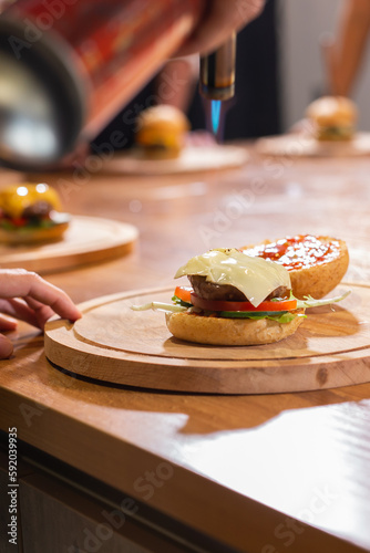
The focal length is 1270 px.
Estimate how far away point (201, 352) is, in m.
0.934
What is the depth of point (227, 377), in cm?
89.4
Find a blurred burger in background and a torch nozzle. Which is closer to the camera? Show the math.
Blurred burger in background: pixel (161, 132), depth ~ 248.2 cm
Torch nozzle: pixel (218, 72), depth ~ 99.2 cm
Depths: 99.2 < 248.2
Closer: torch nozzle
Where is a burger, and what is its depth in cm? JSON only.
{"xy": [234, 301], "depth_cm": 94.5}
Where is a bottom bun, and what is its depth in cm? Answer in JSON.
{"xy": [229, 330], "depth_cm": 93.5}
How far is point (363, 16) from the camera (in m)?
3.197
